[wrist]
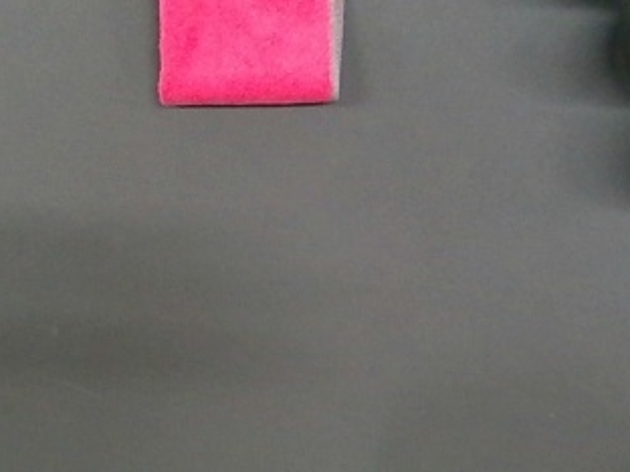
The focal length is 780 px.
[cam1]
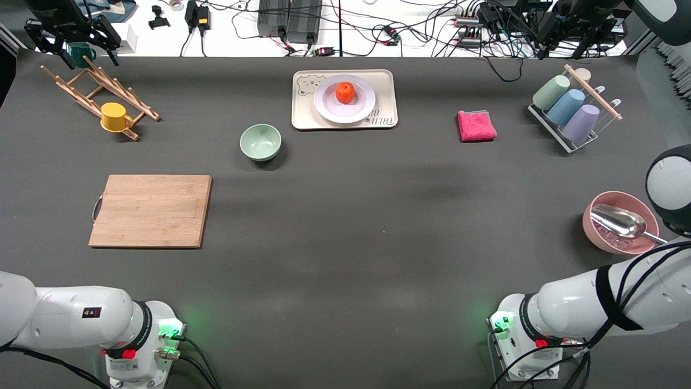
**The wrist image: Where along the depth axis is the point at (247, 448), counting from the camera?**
About 61 centimeters.

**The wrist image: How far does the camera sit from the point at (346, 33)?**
Close to 53 centimeters.

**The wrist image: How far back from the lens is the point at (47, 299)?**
Estimated at 58 centimeters.

